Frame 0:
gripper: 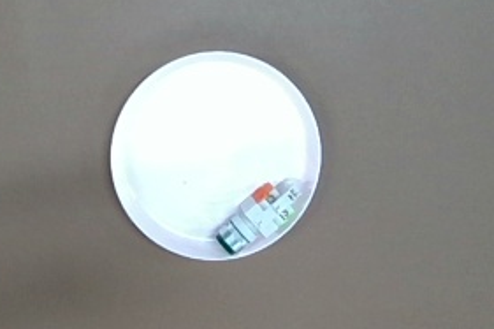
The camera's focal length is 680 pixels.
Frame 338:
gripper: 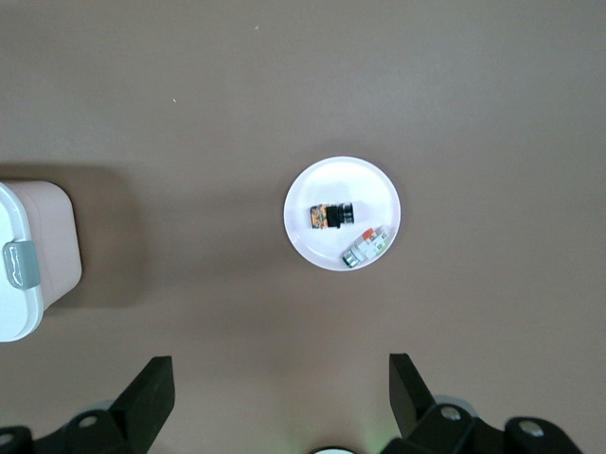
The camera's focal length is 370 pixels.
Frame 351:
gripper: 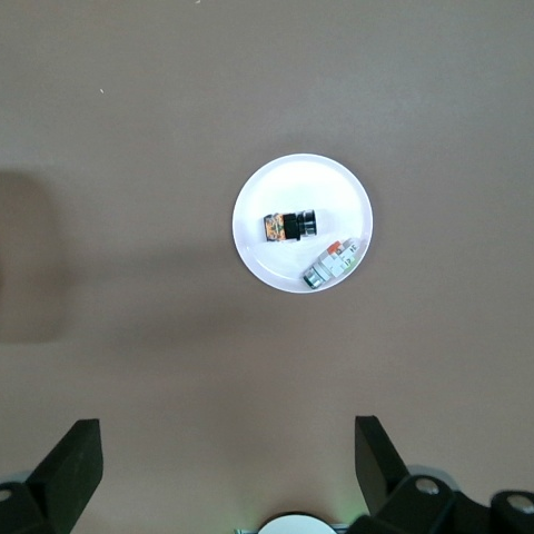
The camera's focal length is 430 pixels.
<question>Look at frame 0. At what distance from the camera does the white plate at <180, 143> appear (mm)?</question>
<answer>607</answer>
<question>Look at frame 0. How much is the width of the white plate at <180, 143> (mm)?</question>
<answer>186</answer>
